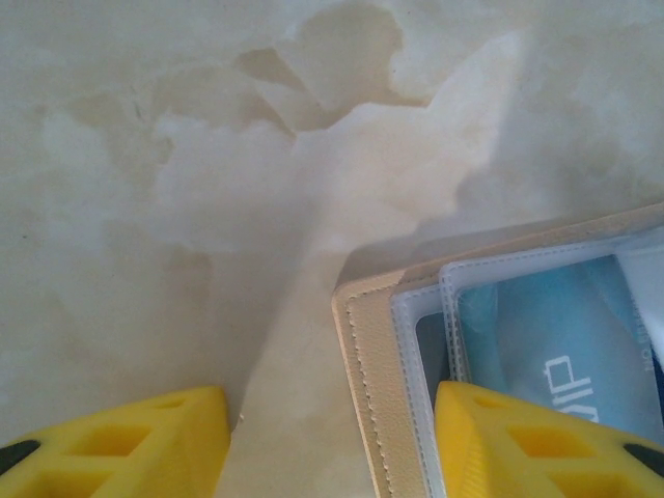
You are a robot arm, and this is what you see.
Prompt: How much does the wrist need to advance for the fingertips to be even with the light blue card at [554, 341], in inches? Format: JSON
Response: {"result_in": 0.4}

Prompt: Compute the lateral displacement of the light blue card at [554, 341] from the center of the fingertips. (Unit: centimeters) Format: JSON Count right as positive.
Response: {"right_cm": 5.6}

